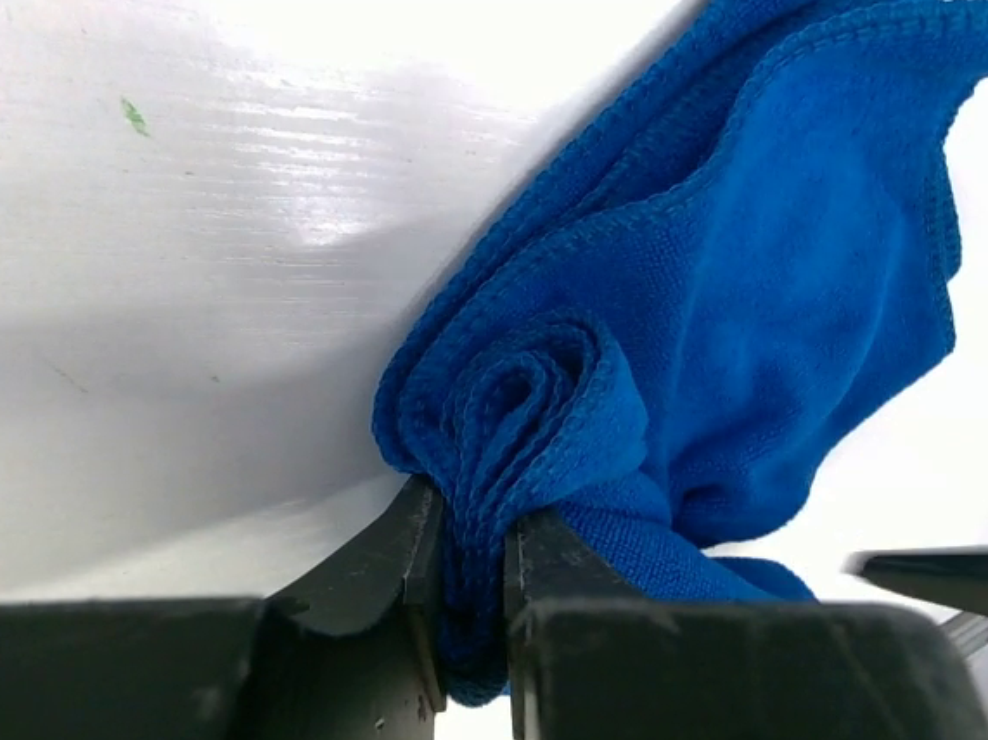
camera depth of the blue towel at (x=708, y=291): 0.156 metres
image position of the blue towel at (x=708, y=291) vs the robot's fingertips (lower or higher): Higher
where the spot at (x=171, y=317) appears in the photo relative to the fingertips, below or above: Above
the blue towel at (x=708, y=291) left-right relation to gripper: Right
